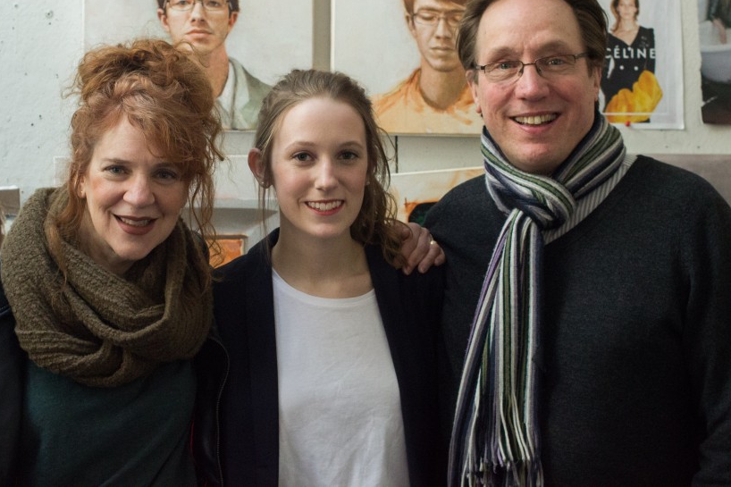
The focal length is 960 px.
Of the two, the poster of standing woman at pixel column 642, row 54 and the spot at pixel column 539, row 192, which one is farther back? Use a full sentence. Answer: Checking the poster of standing woman at pixel column 642, row 54 against the spot at pixel column 539, row 192, the farther from the camera turns out to be the poster of standing woman at pixel column 642, row 54.
Of the spot at pixel column 12, row 172 and the brown knit infinity scarf at pixel column 104, row 302, which has the smaller depth? Use a full sentence. Answer: Of the two, the spot at pixel column 12, row 172 and the brown knit infinity scarf at pixel column 104, row 302, the one nearest the camera is the brown knit infinity scarf at pixel column 104, row 302.
In this picture, how far from the camera is the eyeglasses at pixel column 540, row 64? Use a full sentence. Answer: The eyeglasses at pixel column 540, row 64 appear at a camera distance of 4.1ft.
How far apart are the eyeglasses at pixel column 540, row 64 and the brown knit infinity scarf at pixel column 104, row 302 in real space, point to point? Use a full sentence. Answer: The 3D distance between the eyeglasses at pixel column 540, row 64 and the brown knit infinity scarf at pixel column 104, row 302 comes to 2.1ft.
Report the depth value at the spot at pixel column 600, row 173. Use a full sentence. Answer: Relative to the camera, the spot at pixel column 600, row 173 sits at a depth of 4.1ft.
